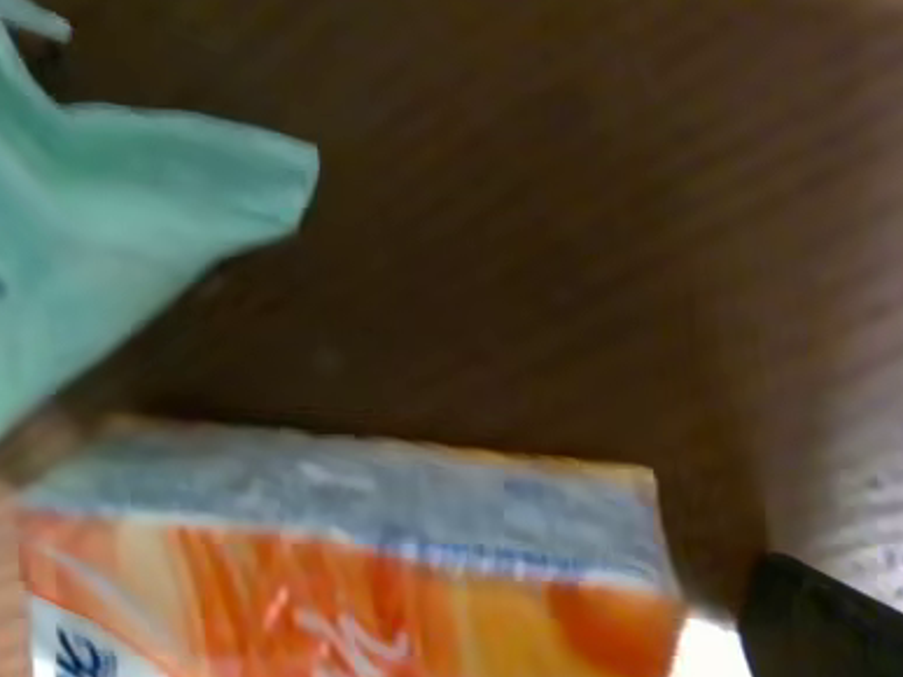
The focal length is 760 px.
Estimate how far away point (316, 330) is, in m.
0.10
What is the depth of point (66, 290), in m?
0.07
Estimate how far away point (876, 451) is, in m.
0.09
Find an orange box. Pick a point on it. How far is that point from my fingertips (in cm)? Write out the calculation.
Where the fingertips would meet: pixel (346, 641), depth ≈ 9.5 cm
Orange box: pixel (309, 577), depth ≈ 7.7 cm
Forward = object depth - fingertip depth = 7.7 - 9.5 = -1.8 cm
Right of the fingertips ≈ -0.4 cm
Down from the fingertips ≈ -1.3 cm
Distance = sqrt(forward^2 + right^2 + down^2) = sqrt((-1.8)^2 + (-0.4)^2 + (-1.3)^2) = 2.3 cm
